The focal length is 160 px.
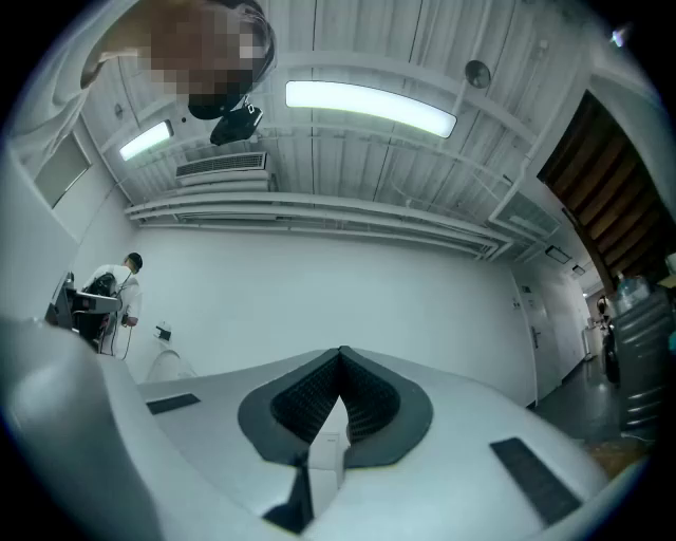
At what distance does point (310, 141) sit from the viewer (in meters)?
1.252

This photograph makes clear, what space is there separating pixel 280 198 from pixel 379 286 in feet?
4.316

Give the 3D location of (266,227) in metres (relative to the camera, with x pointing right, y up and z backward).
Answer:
(-0.847, 0.493, -1.750)

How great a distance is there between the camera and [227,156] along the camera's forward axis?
1.200 m

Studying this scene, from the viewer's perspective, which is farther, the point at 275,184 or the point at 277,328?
the point at 275,184

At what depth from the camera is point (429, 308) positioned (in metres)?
1.467

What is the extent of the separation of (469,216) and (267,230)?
2.628 metres

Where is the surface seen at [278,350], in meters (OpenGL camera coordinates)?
(-0.501, -0.666, -1.193)

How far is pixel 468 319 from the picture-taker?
1412mm

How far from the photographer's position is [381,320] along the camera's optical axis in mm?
1383

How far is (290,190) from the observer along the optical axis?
5.757 feet

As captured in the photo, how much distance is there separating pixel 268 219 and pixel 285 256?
570mm

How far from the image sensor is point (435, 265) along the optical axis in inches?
68.96

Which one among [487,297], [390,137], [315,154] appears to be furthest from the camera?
[487,297]

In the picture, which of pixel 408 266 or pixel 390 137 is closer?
pixel 390 137

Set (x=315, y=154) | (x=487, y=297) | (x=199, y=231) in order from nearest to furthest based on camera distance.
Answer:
(x=315, y=154)
(x=487, y=297)
(x=199, y=231)

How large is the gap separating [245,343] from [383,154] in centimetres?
213.4

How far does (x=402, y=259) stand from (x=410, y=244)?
28.8 centimetres

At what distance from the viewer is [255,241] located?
1.749 m

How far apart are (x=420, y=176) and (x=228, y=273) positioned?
7.487 feet

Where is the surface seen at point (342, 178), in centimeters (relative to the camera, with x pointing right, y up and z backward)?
(4.1, 98.8, -158.2)

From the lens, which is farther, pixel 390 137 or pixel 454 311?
pixel 454 311

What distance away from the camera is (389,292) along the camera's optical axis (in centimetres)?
153.4
